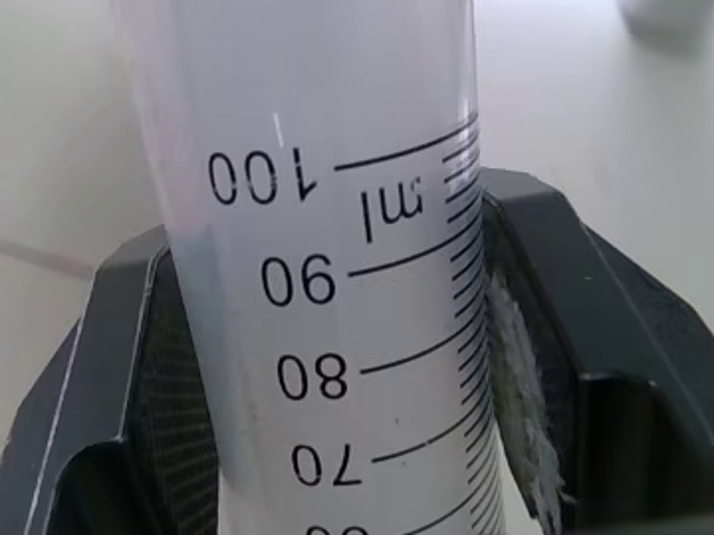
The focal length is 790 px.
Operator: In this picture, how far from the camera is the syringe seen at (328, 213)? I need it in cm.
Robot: 6.9 cm.
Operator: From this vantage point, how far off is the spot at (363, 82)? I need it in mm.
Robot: 66 mm.
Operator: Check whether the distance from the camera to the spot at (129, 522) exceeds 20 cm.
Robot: No.
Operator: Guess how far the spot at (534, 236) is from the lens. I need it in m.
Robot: 0.075 m.
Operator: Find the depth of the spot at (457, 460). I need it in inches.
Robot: 3.3 in.
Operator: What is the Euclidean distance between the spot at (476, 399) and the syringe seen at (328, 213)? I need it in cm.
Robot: 2.8 cm.
